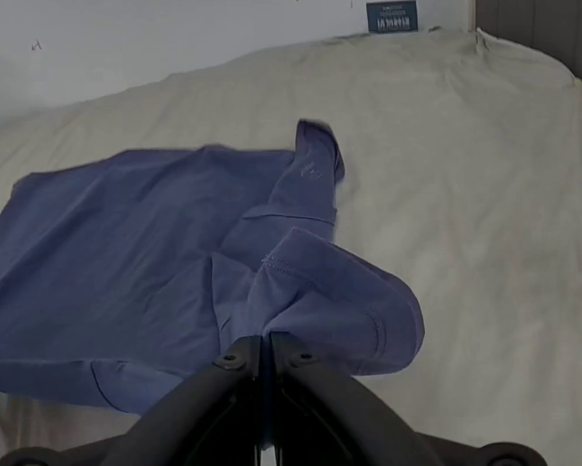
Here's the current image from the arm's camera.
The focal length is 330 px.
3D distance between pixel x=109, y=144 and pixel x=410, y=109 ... 23.1 inches
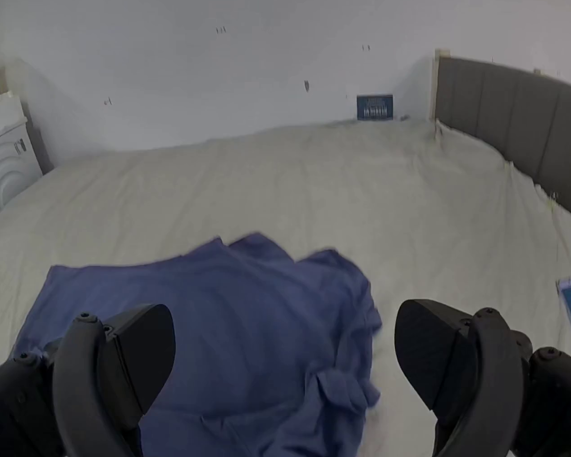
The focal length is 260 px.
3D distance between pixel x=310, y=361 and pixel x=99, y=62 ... 56.0 inches
